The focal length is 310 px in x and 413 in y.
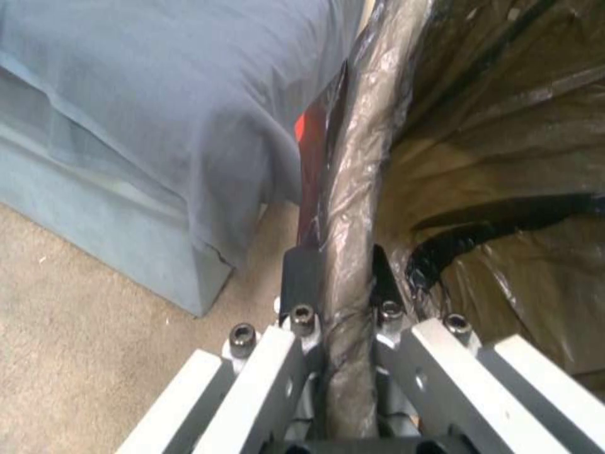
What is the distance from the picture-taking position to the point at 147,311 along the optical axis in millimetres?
446

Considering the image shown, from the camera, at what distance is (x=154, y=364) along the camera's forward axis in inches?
16.07

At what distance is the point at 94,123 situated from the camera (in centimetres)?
23.8

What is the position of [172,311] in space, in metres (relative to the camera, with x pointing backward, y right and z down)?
(-0.452, -0.191, 0.091)

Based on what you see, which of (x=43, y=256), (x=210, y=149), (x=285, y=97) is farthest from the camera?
(x=43, y=256)

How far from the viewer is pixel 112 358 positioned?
404 millimetres

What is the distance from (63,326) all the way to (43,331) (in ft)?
0.072

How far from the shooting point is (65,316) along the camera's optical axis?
42.3 centimetres

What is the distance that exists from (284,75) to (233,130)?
92 millimetres

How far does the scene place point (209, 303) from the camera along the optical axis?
45.8cm

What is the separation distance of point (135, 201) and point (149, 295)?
0.166 meters

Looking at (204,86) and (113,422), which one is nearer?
(204,86)

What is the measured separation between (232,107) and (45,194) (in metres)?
0.346

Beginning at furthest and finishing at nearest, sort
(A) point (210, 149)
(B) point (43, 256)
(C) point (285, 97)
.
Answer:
1. (B) point (43, 256)
2. (C) point (285, 97)
3. (A) point (210, 149)

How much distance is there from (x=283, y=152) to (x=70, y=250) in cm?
39.9

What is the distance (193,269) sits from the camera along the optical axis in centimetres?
38.8

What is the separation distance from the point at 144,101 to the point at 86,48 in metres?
0.065

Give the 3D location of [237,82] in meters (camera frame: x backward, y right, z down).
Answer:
(-0.263, -0.055, -0.094)

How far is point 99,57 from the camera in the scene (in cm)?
24.5

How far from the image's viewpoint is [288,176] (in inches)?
12.63

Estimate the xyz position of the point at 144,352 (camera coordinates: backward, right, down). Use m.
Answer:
(-0.414, -0.213, 0.126)

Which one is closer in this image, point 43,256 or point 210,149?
point 210,149
